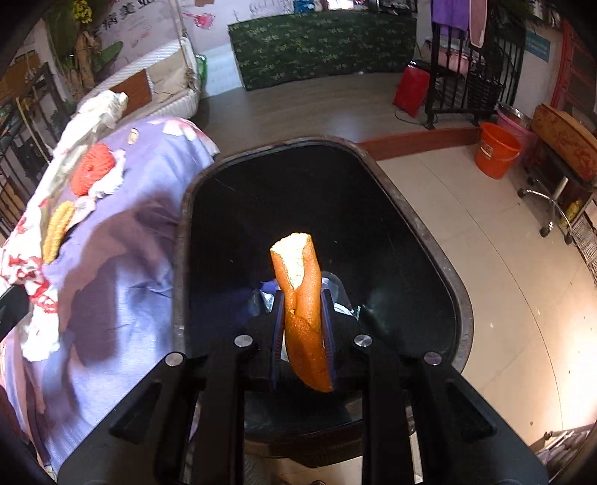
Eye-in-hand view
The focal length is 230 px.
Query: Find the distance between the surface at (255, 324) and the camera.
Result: The surface at (255, 324) is at a depth of 9.1 centimetres.
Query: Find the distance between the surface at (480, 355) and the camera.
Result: The surface at (480, 355) is at a depth of 54.8 centimetres.
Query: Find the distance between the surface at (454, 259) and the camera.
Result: The surface at (454, 259) is at a depth of 78.0 centimetres.
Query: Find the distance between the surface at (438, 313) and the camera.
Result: The surface at (438, 313) is at a depth of 15.0 centimetres.
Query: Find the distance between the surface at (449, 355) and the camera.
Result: The surface at (449, 355) is at a depth of 11.5 centimetres.
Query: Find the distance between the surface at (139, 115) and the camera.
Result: The surface at (139, 115) is at a depth of 105.2 centimetres.
